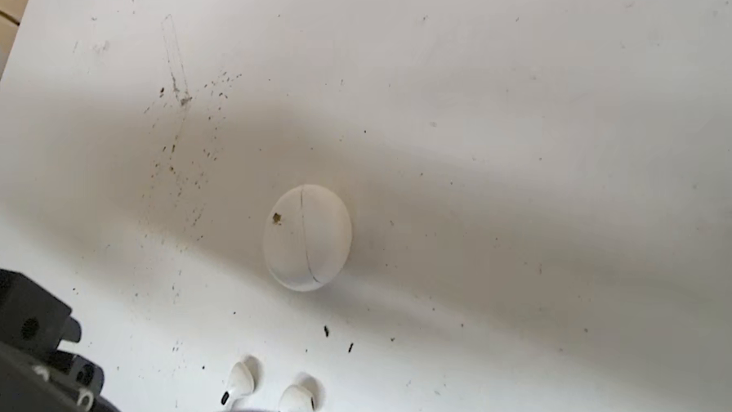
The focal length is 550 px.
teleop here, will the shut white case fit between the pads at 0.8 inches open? No
